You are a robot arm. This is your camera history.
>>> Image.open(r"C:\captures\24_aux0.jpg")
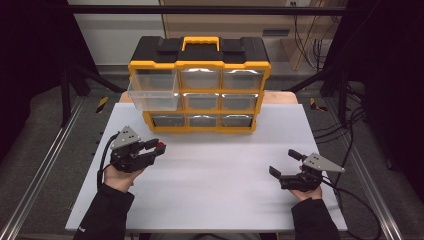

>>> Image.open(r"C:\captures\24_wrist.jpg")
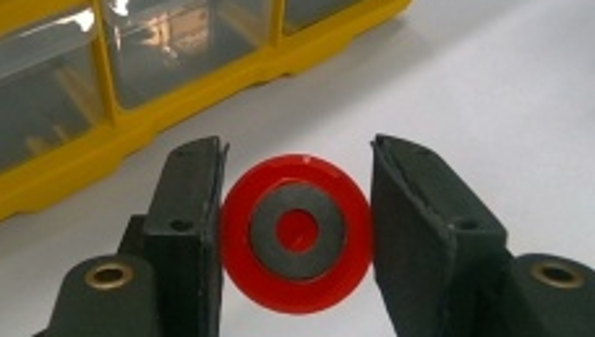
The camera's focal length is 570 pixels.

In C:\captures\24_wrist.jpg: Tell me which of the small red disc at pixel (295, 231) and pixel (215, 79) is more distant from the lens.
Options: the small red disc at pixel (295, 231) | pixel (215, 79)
pixel (215, 79)
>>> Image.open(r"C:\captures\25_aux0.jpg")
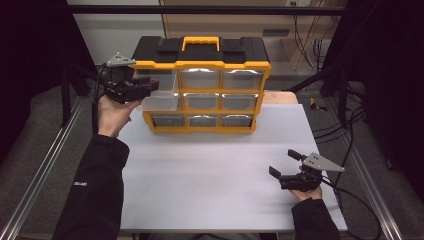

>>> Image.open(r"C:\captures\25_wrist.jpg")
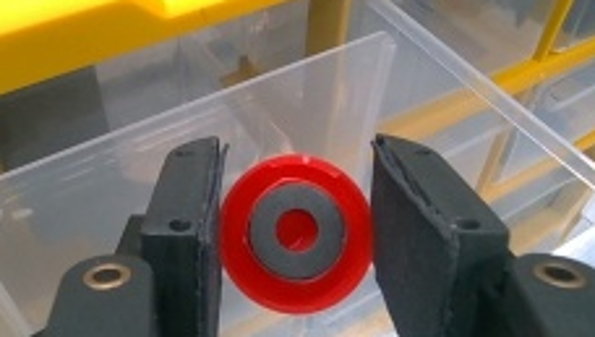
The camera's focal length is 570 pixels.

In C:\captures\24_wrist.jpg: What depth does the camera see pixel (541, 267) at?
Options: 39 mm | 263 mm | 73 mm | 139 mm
73 mm
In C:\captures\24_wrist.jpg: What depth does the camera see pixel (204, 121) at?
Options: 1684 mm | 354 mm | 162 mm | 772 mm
354 mm
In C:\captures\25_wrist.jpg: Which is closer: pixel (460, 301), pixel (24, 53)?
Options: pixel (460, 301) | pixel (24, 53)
pixel (460, 301)
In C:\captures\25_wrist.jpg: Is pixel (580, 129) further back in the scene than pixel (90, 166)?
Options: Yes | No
Yes
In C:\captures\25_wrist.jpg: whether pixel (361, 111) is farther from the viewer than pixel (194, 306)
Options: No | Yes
Yes
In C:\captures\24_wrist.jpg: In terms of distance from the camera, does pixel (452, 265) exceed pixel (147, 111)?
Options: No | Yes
No
